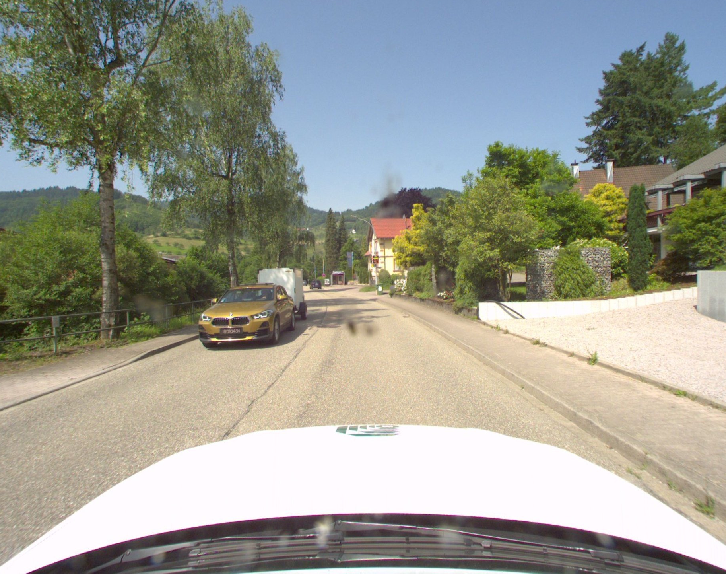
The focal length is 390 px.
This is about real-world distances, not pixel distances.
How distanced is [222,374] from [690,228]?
1410cm

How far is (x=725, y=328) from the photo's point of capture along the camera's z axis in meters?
8.28

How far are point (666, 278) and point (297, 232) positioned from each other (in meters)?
40.8

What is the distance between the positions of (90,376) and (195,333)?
4.91 meters

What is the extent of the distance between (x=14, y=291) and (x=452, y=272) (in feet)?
64.5

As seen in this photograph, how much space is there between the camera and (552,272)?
1284 centimetres

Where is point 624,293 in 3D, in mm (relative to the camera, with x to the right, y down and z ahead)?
(8235, 201, 12175)

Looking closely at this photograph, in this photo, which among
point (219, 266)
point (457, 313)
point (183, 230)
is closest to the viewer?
point (457, 313)

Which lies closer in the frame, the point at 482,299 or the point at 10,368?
the point at 10,368

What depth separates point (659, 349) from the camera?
672 centimetres

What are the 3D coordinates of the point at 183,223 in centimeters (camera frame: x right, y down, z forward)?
(-913, -321, 1951)

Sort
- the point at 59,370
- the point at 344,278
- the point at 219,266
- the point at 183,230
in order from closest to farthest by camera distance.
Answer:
the point at 59,370, the point at 183,230, the point at 219,266, the point at 344,278

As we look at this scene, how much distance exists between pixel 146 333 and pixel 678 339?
12915mm

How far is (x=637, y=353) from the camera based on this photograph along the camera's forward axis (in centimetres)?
658

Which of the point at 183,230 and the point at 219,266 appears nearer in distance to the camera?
the point at 183,230

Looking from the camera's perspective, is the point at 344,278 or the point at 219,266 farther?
the point at 344,278

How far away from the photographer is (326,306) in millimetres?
23030

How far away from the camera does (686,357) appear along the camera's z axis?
606 cm

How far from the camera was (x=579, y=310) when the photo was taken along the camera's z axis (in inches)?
456

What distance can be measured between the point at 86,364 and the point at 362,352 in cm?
551

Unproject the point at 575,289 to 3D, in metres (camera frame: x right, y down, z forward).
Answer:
(7.01, 0.07, 12.71)

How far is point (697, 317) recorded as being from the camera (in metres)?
9.34

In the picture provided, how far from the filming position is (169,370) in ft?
23.4
